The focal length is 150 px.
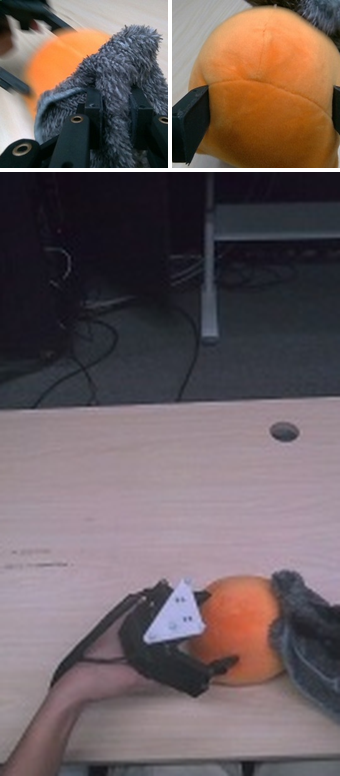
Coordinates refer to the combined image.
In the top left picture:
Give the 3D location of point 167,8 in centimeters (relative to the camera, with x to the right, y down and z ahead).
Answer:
(18.9, -17.2, 32.7)

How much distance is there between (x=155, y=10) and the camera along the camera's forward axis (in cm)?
32.6

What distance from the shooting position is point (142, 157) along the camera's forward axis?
78 millimetres

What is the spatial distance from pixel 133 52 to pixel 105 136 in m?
0.049

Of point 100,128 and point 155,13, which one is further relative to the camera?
point 155,13

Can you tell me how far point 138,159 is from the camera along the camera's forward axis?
77mm

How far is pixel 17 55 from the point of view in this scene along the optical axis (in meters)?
0.304

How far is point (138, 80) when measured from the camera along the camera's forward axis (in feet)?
0.295

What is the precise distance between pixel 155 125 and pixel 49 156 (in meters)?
0.048

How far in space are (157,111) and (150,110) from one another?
27mm

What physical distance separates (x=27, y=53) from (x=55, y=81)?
0.202 metres

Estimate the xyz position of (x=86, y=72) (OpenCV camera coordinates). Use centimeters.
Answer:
(0.2, -0.7, 9.3)

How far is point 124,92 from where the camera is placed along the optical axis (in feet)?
0.266

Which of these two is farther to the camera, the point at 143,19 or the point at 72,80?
the point at 143,19

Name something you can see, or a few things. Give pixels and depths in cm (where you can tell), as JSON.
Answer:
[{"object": "blurred ball", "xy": [54, 59]}, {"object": "cloth", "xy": [124, 59], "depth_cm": 8.3}]

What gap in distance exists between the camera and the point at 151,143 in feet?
0.216

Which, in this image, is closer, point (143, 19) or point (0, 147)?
point (0, 147)

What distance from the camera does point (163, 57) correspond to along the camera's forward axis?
0.229 metres
